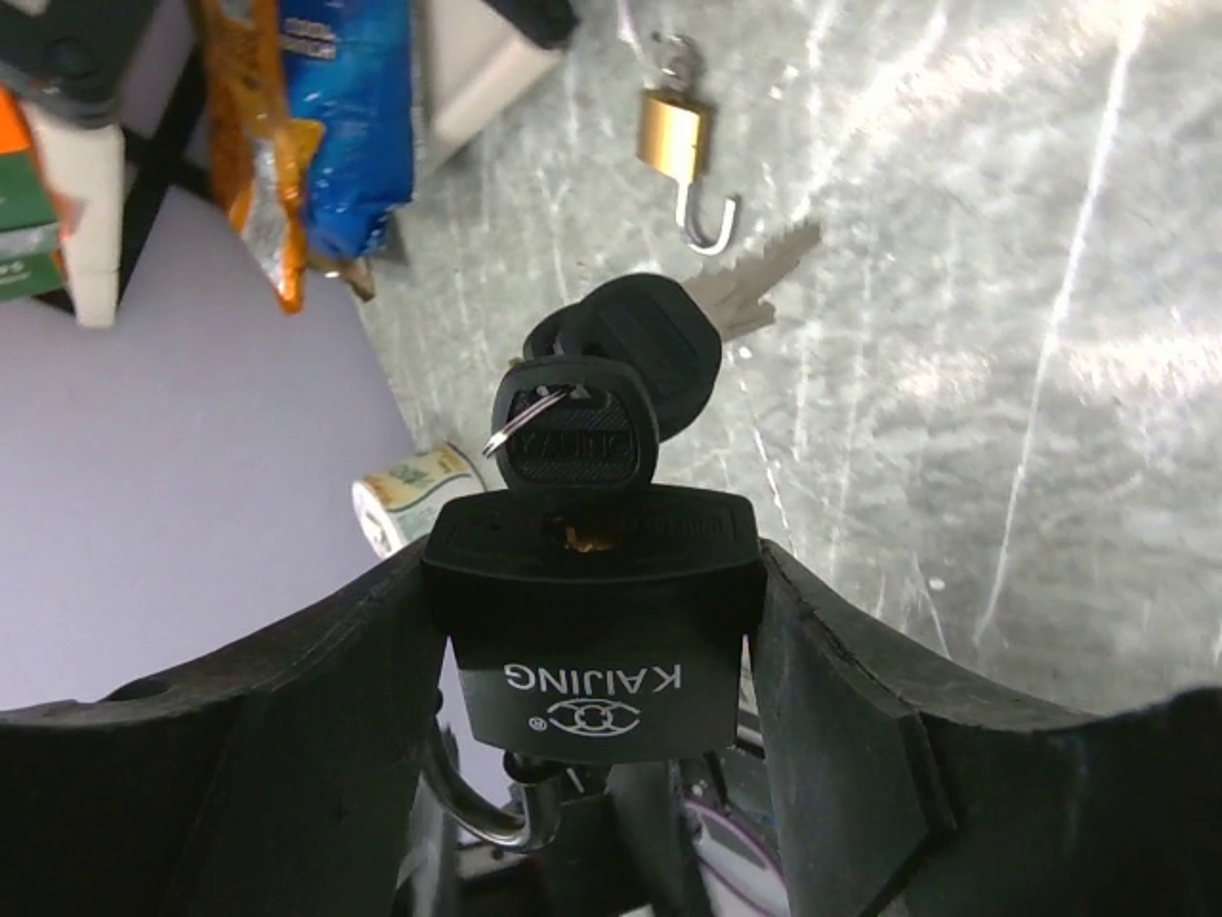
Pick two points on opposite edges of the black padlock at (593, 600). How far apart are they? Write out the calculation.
True size ≈ 4.8 cm
Opposite edges: (590, 509), (600, 763)
Size in the image = √((600 − 590)² + (763 − 509)²) = 254 px
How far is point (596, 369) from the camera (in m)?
0.118
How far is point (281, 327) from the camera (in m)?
0.754
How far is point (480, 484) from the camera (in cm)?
70.5
